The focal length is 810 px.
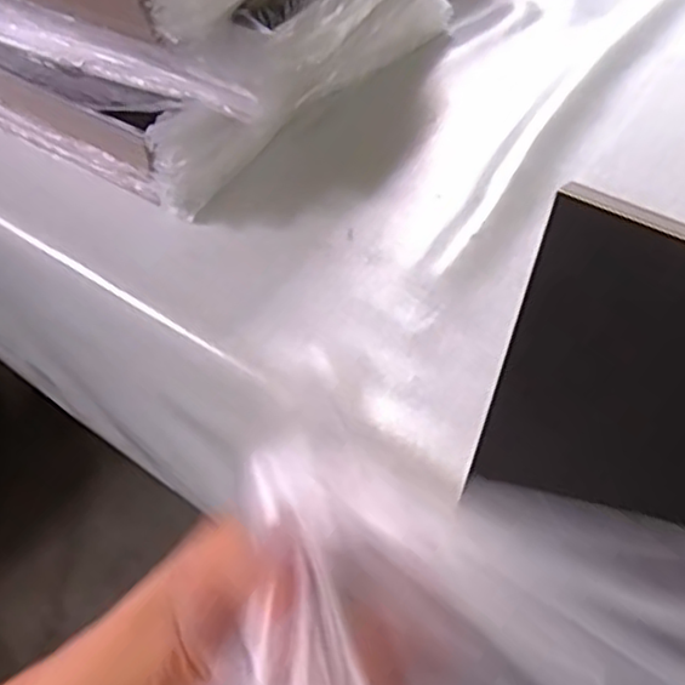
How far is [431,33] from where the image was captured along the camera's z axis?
77.7 centimetres

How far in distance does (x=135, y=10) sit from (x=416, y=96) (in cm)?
29.8

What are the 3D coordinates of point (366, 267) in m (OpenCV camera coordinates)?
(0.017, -0.054, 0.572)

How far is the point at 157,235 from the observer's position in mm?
600

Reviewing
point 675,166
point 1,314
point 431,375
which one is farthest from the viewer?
point 1,314

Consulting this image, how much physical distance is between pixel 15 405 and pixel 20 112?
0.699 m

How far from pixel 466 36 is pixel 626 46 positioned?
0.520 ft

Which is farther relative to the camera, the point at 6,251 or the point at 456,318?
the point at 6,251

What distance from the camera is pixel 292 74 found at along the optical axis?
1.848 feet

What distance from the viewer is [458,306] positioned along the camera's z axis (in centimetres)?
54.7

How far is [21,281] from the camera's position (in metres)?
0.679

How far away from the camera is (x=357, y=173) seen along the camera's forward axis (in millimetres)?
653

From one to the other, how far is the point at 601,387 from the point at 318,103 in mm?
390

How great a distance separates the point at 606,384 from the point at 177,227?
340 mm

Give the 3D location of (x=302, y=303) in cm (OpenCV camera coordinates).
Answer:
(-2.7, -2.8, 55.3)

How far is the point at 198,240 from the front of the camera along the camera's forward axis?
596mm

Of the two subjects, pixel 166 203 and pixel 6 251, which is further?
pixel 6 251

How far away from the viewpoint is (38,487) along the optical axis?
129.3cm

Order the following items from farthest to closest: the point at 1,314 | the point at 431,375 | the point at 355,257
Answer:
the point at 1,314 → the point at 355,257 → the point at 431,375

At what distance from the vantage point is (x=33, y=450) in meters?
1.292

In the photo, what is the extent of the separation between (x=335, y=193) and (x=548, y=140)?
0.190 metres

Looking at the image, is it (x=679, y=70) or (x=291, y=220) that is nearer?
(x=291, y=220)

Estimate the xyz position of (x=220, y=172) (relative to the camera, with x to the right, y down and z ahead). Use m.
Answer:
(-0.095, -0.131, 0.612)
